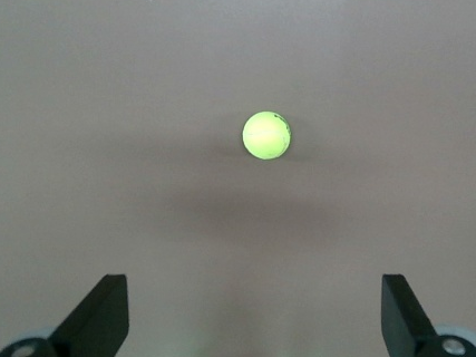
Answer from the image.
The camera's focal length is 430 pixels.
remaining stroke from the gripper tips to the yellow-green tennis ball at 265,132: 420 mm
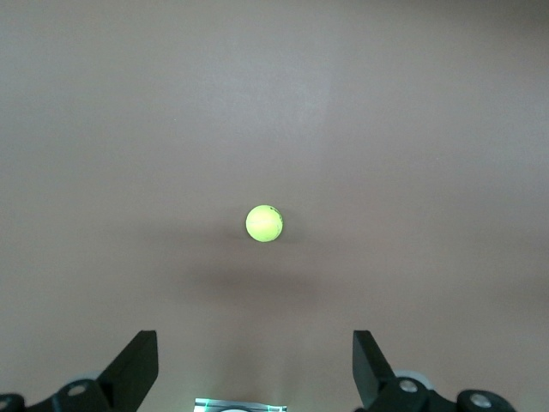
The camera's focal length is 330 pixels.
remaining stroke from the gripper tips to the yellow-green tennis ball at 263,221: 420 mm
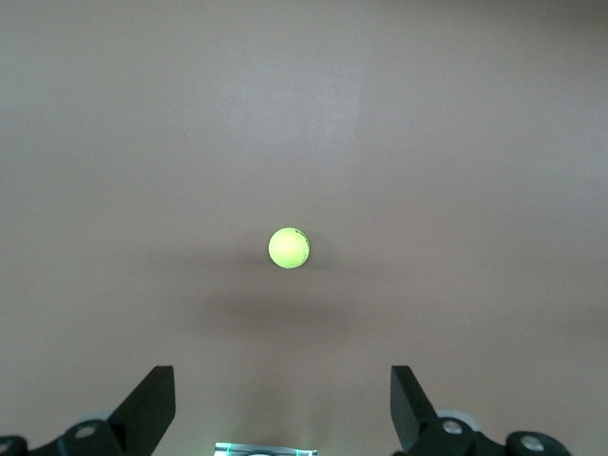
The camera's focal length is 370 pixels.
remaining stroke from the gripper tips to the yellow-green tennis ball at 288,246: 419 mm
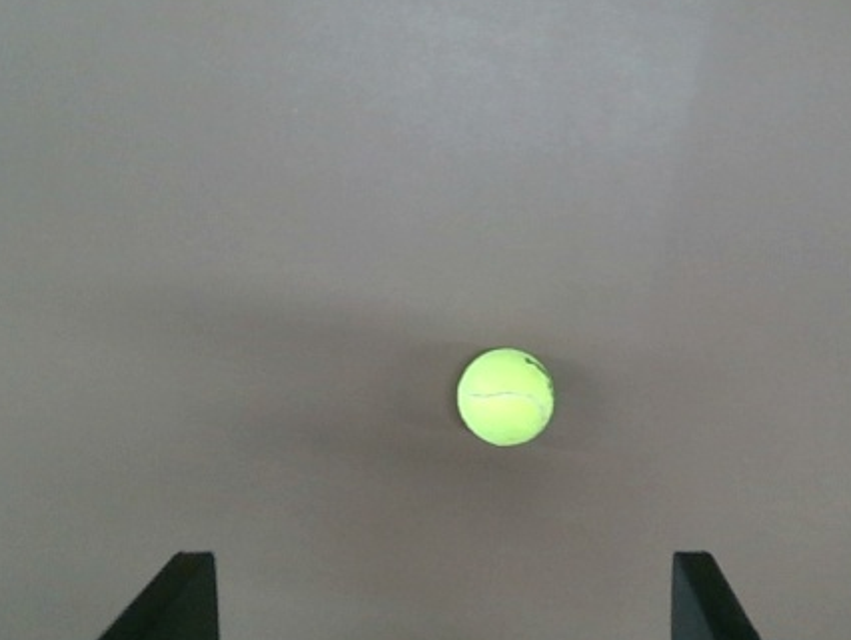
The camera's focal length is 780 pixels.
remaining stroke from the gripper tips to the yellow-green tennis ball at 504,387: 353 mm
